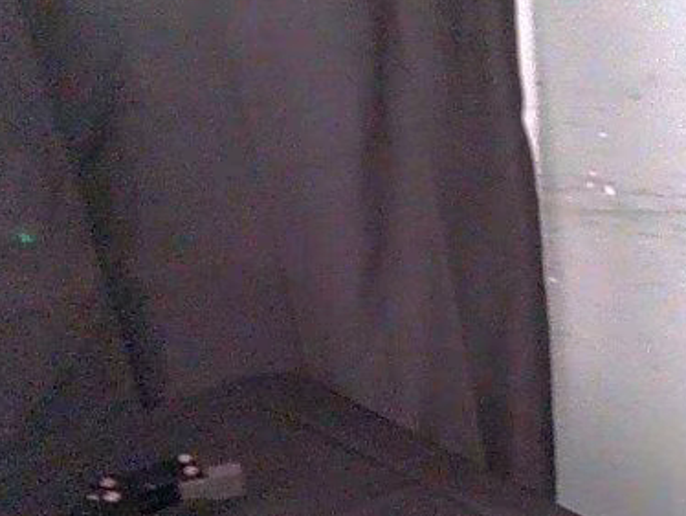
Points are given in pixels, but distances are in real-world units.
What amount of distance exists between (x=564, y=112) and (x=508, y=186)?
0.102 metres

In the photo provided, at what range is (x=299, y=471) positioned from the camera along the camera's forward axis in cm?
63.5

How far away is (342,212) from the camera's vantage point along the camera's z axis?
863 mm

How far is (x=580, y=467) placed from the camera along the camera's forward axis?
913 millimetres

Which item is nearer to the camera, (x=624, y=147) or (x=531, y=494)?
(x=531, y=494)

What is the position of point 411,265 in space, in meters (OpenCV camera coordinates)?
(0.086, 0.010, 0.891)

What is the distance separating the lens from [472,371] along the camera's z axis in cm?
91.8

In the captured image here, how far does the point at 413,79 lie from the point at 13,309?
0.490m

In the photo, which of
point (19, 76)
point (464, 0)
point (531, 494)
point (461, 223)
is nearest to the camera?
point (531, 494)

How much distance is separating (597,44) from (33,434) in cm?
72.4

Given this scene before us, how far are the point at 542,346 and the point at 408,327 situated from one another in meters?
0.169

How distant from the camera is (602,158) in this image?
31.01 inches

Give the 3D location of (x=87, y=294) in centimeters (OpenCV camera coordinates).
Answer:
(-26.8, 4.0, 78.3)

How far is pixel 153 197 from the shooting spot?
799 millimetres

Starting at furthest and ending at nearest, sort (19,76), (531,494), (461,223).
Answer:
1. (461,223)
2. (19,76)
3. (531,494)

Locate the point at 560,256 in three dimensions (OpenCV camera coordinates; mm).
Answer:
(266, -2, 868)

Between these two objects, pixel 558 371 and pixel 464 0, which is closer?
pixel 464 0

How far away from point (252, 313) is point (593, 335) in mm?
411

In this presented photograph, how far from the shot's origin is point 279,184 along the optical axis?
0.840m

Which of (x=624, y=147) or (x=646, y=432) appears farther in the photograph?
(x=646, y=432)

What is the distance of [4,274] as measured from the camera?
29.08 inches

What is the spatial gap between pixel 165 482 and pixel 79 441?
0.435 meters

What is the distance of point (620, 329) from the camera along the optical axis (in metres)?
0.813
